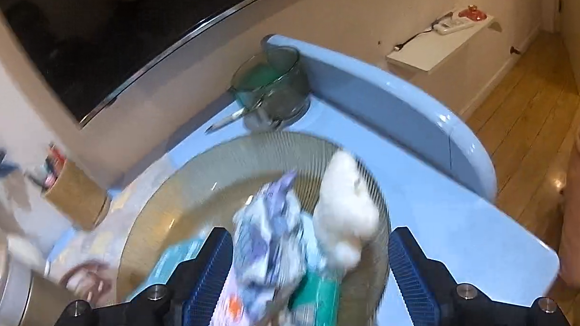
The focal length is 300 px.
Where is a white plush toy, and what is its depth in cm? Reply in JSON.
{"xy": [346, 215], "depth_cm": 20.2}
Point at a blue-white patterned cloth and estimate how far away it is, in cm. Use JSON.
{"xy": [269, 239], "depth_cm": 21.0}
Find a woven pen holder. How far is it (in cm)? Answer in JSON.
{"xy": [76, 196], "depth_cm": 38.4}
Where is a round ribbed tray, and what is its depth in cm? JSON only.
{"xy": [152, 215], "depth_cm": 29.8}
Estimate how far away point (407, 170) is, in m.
0.311
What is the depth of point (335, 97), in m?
0.406
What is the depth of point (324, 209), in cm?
21.7
